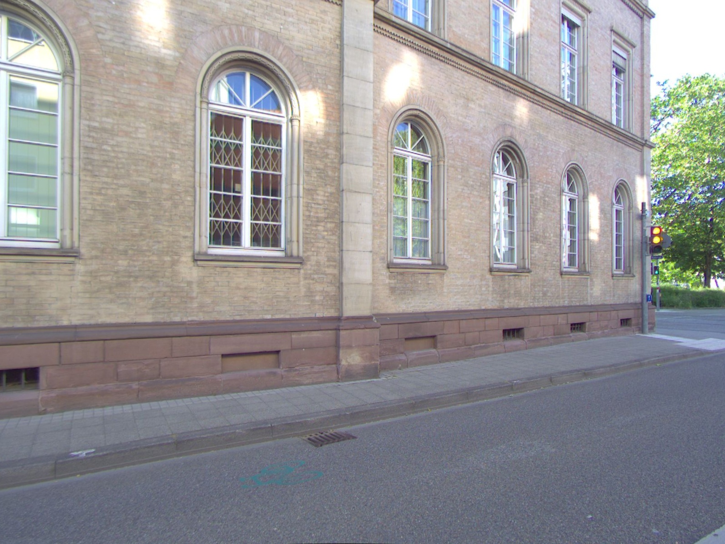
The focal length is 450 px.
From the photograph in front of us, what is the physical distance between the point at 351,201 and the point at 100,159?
345 cm

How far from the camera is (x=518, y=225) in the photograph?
35.2ft

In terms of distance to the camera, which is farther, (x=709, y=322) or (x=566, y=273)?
(x=709, y=322)

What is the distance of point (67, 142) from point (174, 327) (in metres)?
2.45

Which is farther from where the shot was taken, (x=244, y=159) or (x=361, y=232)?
(x=361, y=232)

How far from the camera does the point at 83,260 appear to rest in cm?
521

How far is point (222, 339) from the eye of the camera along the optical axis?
5982 mm

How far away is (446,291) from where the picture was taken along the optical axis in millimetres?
8913

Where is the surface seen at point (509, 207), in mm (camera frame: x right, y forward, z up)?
(3520, 10848, 1476)

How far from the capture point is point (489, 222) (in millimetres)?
9838

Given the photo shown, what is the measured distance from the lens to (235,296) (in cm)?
612

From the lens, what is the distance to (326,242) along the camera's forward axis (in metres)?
6.82

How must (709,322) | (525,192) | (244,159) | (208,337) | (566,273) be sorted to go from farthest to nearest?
(709,322), (566,273), (525,192), (244,159), (208,337)

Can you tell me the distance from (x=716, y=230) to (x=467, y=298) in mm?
40570

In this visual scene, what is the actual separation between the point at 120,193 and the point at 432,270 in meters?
5.50

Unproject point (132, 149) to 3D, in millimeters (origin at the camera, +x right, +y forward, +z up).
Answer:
(-2874, 5482, 1470)

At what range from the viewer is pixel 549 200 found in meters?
11.4

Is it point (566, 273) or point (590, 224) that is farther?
point (590, 224)

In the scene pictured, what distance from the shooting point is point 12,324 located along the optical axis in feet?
15.9

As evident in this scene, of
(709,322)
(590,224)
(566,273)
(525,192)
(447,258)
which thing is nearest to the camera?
(447,258)

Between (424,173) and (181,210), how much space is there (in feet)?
15.9

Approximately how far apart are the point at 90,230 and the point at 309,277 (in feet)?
9.58

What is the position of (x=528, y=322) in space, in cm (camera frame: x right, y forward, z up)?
(387, 1061, -112)
